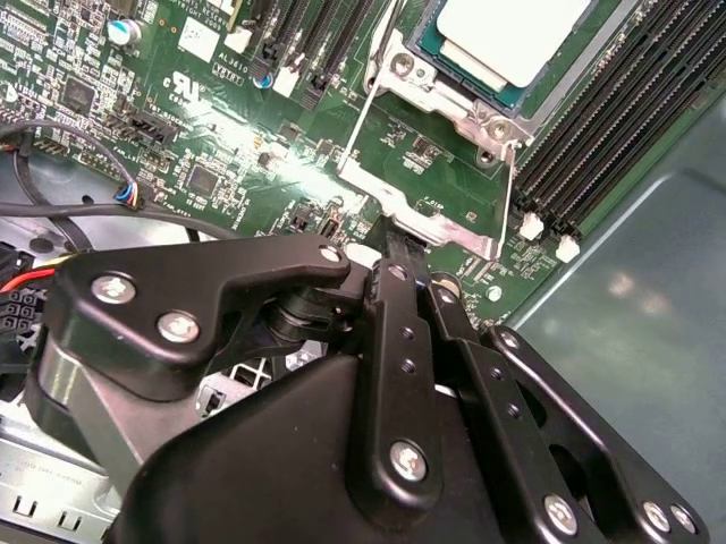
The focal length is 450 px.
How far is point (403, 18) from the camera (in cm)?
16.4
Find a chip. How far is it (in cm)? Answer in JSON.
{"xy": [76, 96], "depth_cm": 18.3}
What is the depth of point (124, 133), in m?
0.19
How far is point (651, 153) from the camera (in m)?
0.19
